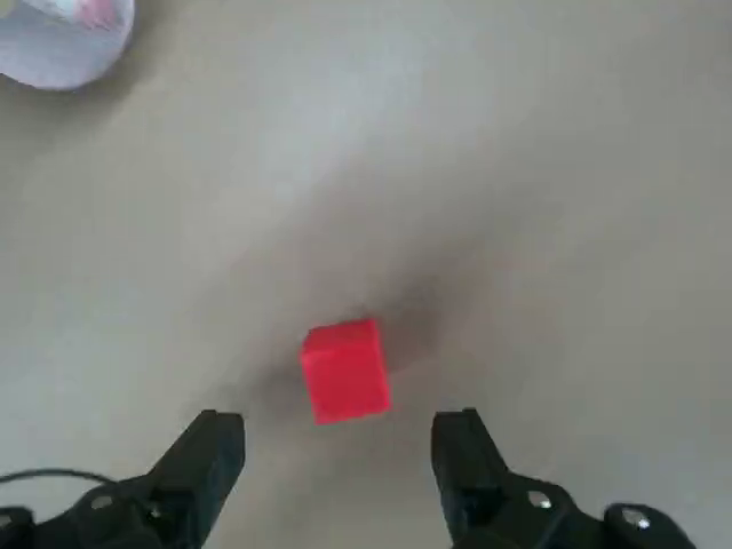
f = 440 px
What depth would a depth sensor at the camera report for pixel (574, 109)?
about 20.7 cm
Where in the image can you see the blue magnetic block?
not in view
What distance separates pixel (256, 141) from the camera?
about 21.0 cm
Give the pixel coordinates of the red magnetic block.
(344, 371)
